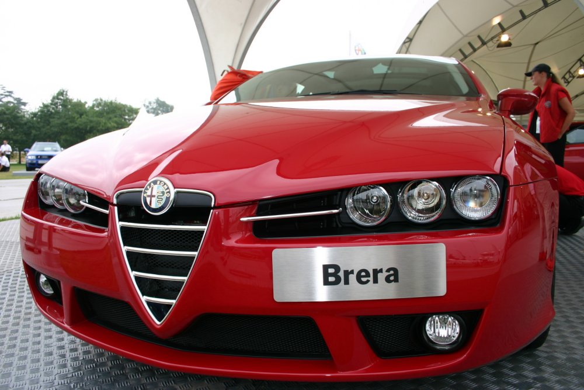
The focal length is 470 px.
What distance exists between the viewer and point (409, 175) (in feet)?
3.56

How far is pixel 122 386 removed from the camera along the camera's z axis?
138 cm

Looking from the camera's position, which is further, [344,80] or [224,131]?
[344,80]

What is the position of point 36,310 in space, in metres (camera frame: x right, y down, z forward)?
(-1.12, 0.51, 2.05)

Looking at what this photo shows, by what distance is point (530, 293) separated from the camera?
1.13 meters

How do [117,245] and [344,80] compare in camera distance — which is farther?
[344,80]

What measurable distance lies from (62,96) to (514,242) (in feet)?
167

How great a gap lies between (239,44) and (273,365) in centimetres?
2189

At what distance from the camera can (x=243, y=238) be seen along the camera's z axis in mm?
1088

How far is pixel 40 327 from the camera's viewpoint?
1.86 m

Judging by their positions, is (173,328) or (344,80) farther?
(344,80)

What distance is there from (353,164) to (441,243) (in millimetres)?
273

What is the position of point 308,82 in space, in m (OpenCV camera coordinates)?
(0.08, -0.58, 2.39)

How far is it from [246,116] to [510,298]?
1002 mm

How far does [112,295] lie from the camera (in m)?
1.23

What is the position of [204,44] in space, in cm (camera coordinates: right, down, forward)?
(-402, -686, 2127)

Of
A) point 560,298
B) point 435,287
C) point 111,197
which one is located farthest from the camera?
point 560,298

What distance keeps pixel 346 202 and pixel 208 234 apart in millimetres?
333

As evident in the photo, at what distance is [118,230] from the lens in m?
1.20

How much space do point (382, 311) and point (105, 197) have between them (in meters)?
0.78

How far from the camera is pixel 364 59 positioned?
249 centimetres

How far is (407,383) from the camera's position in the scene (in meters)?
1.35

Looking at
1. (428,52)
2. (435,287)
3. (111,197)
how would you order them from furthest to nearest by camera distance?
(428,52) → (111,197) → (435,287)
